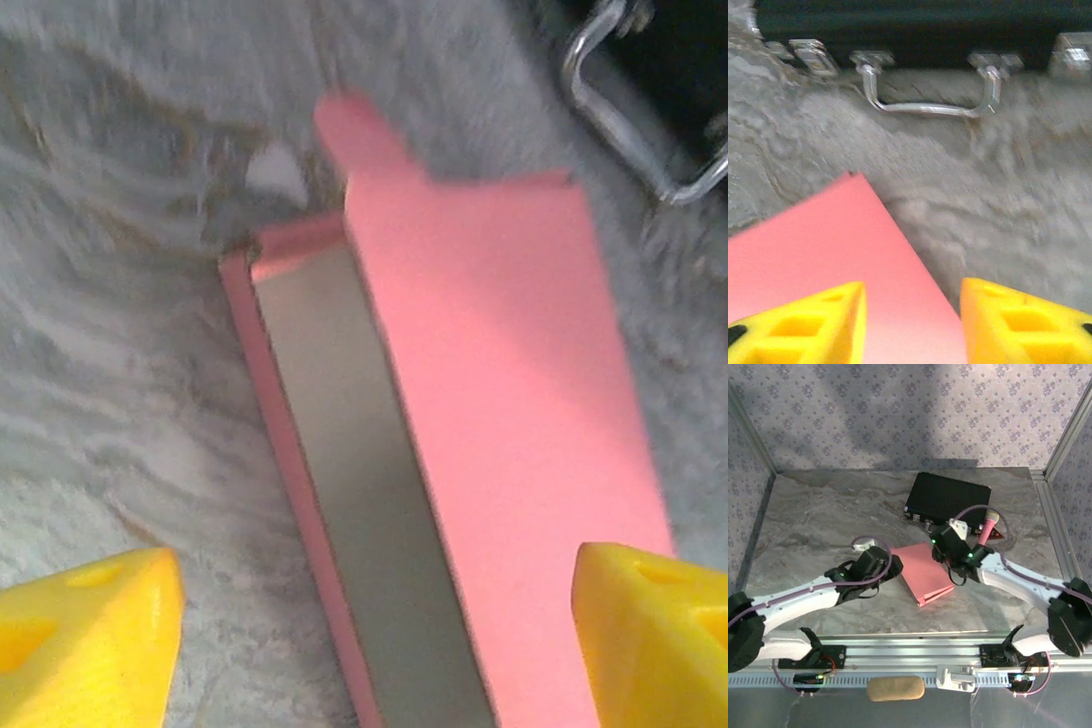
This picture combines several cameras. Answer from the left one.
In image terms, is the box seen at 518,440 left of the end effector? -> No
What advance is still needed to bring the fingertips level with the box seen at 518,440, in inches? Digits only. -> 3.4
